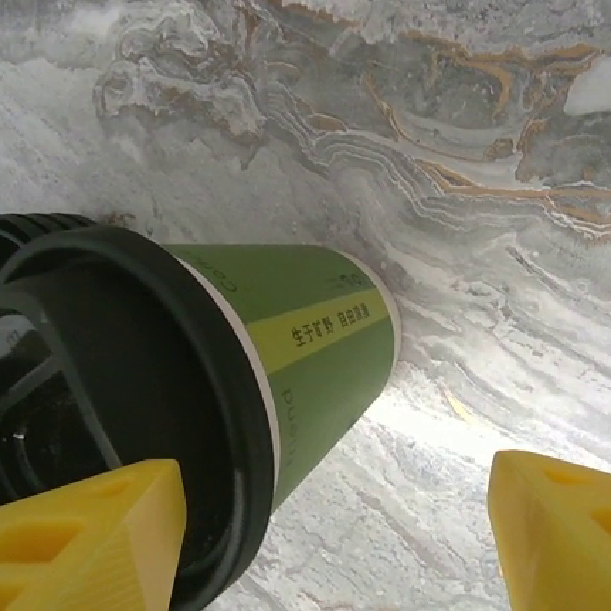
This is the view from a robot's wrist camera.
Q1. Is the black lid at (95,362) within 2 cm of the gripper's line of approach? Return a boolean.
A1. False

